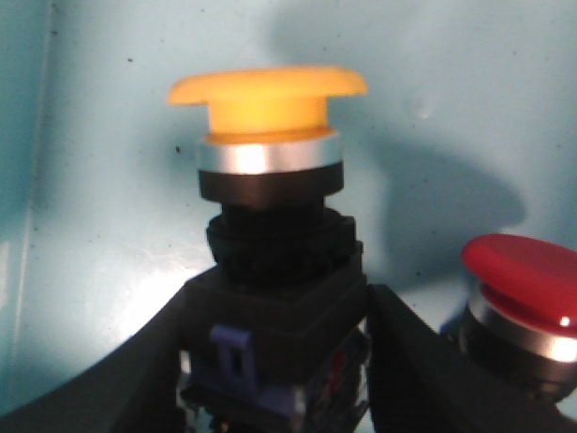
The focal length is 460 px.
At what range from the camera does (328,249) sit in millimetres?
105

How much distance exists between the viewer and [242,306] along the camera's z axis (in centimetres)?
9.6

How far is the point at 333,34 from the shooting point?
0.133 m

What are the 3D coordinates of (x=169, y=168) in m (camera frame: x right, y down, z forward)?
(-0.037, -0.015, 0.144)

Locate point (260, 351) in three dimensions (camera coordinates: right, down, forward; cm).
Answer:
(-0.6, 2.7, 9.4)

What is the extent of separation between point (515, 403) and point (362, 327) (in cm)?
3.0

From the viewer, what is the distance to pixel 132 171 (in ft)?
0.476

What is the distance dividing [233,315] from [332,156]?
0.130ft

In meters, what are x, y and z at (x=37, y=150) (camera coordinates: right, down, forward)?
(-0.078, -0.021, 0.144)

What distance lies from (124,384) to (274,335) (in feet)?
0.103

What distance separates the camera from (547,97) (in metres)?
0.134

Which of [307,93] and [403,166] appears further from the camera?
[403,166]

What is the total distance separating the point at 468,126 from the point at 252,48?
6.8 centimetres

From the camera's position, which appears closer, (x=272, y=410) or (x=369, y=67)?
(x=272, y=410)

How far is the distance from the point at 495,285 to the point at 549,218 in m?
0.045

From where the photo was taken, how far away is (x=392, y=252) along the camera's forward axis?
0.478ft

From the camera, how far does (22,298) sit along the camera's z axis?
15.5 cm

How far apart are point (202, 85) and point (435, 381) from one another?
0.222 ft

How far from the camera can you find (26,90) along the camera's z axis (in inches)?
5.27

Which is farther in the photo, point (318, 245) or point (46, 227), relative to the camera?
point (46, 227)

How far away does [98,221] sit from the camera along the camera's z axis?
0.149m
